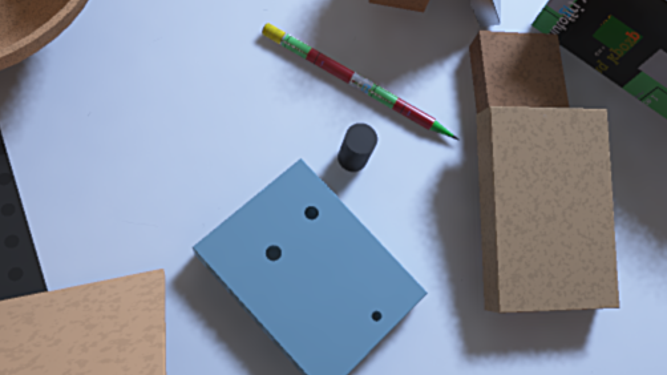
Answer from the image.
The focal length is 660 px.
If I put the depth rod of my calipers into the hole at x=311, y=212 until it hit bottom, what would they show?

1.1 centimeters

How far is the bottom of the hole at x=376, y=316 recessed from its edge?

0.8 centimeters

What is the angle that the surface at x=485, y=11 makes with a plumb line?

0°

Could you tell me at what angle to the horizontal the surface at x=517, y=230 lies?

11°

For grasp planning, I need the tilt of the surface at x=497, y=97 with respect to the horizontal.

0°

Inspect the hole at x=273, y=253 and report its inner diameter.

0.8 centimeters

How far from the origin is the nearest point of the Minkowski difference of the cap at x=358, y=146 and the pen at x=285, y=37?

2.9 centimeters

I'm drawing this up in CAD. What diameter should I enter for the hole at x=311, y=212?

0.8 centimeters

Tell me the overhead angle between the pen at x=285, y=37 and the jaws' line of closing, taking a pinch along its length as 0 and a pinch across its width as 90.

30°

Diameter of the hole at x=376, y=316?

0.5 centimeters

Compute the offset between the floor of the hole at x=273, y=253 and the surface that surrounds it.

0.7 centimeters

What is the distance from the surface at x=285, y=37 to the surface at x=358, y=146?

8.6 centimeters

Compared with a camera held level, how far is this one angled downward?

71°

